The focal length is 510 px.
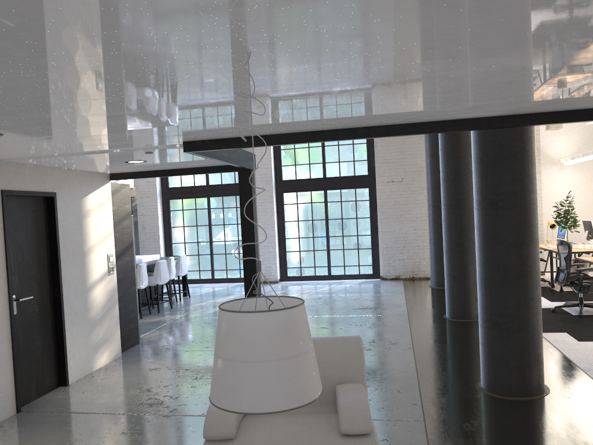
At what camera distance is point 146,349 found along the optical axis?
264 inches

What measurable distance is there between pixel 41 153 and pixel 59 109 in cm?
182

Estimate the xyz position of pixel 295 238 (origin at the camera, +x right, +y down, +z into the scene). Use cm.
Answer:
(-4, 20, 1275)

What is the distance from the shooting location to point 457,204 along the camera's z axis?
739 cm

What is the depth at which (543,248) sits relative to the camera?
10.0 metres

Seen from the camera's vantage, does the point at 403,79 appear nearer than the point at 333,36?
No

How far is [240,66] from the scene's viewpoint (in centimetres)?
210

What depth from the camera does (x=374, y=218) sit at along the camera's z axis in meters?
12.3

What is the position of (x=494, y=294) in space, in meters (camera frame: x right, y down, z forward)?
(1.71, 0.56, 4.44)

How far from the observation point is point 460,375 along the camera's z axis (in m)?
5.05

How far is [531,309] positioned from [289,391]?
329 cm

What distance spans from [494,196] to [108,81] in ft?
10.9

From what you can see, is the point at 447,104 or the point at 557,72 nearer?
the point at 557,72

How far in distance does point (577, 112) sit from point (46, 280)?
495cm

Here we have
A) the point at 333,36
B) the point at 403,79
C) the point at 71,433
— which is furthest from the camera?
the point at 71,433

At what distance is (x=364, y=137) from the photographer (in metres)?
3.80

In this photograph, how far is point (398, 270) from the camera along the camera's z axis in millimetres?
12018

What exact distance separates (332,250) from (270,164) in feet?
8.40

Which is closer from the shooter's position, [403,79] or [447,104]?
[403,79]

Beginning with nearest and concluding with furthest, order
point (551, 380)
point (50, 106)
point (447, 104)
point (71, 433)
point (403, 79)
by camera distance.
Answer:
1. point (403, 79)
2. point (50, 106)
3. point (447, 104)
4. point (71, 433)
5. point (551, 380)

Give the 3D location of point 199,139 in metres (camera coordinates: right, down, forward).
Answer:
(-0.75, -0.71, 3.99)

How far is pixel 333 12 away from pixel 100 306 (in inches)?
209

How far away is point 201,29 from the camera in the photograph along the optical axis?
1675 millimetres
